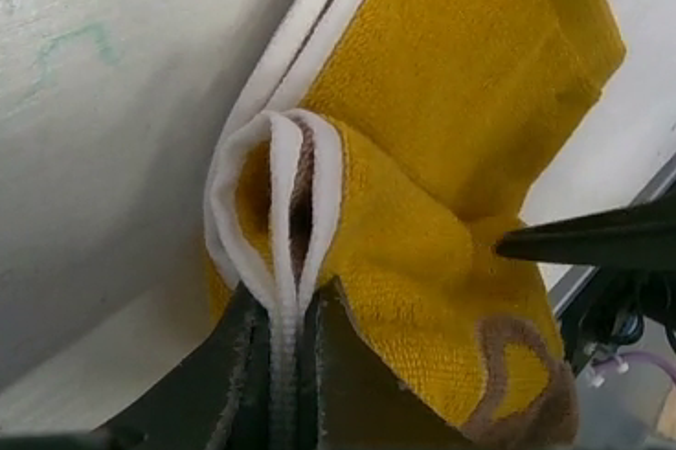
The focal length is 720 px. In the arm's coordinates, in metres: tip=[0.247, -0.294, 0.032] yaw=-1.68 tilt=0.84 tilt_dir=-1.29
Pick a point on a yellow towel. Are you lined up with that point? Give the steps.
Yellow towel: pixel (456, 46)
Going straight down, the gripper lands at: (224, 231)
Gap right in the image ≈ 0.064 m
Gap up in the image ≈ 0.031 m
Image right, in the arm's axes = (cos(yaw), sin(yaw)) = (cos(-1.68), sin(-1.68)) = (-0.109, -0.994)
Image up, in the arm's axes = (-sin(yaw), cos(yaw)) = (0.994, -0.109)
Move = gap right × image right + gap up × image up = 0.064 × (-0.109, -0.994) + 0.031 × (0.994, -0.109) = (0.024, -0.067) m
Goal = tip + move = (0.247, -0.294) + (0.024, -0.067) = (0.271, -0.361) m
Length of the move = √(0.024² + (-0.067)²) = 0.071 m
Lined up (within 0.02 m)? 0.071 ≥ 0.02, so no
